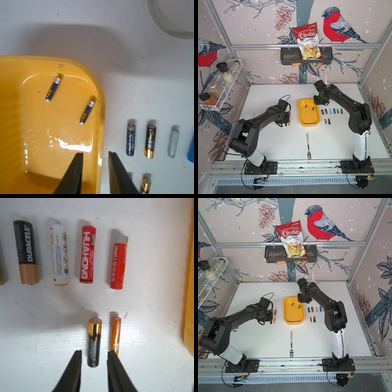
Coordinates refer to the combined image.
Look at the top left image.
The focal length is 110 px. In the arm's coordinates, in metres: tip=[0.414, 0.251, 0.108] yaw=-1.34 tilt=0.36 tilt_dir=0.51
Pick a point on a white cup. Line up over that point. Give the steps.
White cup: at (182, 20)
Spot straight below the gripper: (97, 140)
Error right in the image ≈ 0.116 m
Error up in the image ≈ 0.145 m
Image right, in the arm's axes = (cos(yaw), sin(yaw)) = (cos(-1.34), sin(-1.34)) = (0.229, -0.973)
Image up, in the arm's axes = (-sin(yaw), cos(yaw)) = (0.973, 0.229)
Move = error right × image right + error up × image up = 0.116 × (0.229, -0.973) + 0.145 × (0.973, 0.229) = (0.168, -0.080) m
Goal = tip + move = (0.414, 0.251) + (0.168, -0.080) = (0.582, 0.171) m
Length of the move = √(0.168² + (-0.080)²) = 0.186 m
Already lined up (within 0.02 m)? 0.186 ≥ 0.02, so no
